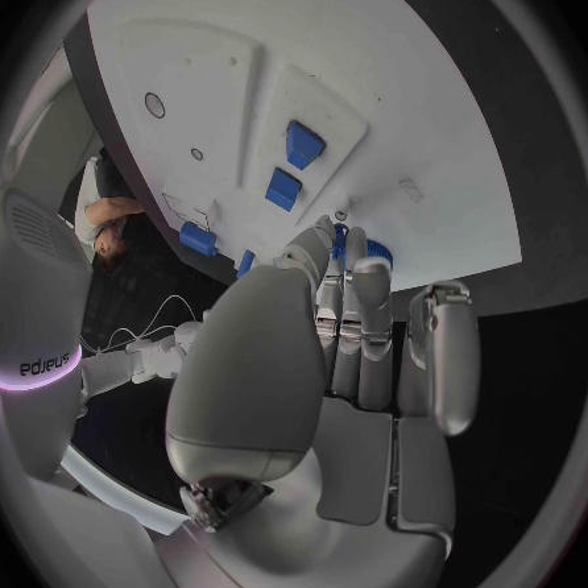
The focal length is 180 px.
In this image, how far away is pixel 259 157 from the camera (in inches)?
4.22

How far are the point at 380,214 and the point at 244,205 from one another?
0.130m

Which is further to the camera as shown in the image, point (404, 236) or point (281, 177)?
point (404, 236)

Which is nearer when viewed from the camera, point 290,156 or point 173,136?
point 290,156

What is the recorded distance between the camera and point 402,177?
9.1cm

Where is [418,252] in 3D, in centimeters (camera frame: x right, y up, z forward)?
(11.6, 3.1, 14.0)

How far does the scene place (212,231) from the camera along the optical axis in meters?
0.256

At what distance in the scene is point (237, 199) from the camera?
166 mm

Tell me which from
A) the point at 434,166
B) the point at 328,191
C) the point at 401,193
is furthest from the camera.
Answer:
the point at 328,191

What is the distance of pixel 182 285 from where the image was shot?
1049 millimetres

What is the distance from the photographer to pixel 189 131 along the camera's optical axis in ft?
0.326

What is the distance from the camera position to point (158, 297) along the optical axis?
94.3cm

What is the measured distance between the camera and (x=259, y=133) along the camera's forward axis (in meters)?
0.099

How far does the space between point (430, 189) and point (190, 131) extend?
17.3 cm

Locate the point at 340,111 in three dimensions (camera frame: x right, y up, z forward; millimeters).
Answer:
(23, 72, 69)

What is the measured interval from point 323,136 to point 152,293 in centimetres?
123.1

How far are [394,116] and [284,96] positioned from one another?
5.7cm

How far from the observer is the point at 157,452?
0.809 meters

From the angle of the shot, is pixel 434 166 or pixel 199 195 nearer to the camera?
pixel 434 166

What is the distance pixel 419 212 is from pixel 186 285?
1256 millimetres

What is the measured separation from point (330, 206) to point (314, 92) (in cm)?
7.7

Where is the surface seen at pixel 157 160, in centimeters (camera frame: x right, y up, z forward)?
(-14.8, 11.5, 13.8)

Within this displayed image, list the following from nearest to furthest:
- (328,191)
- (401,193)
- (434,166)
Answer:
(434,166)
(401,193)
(328,191)
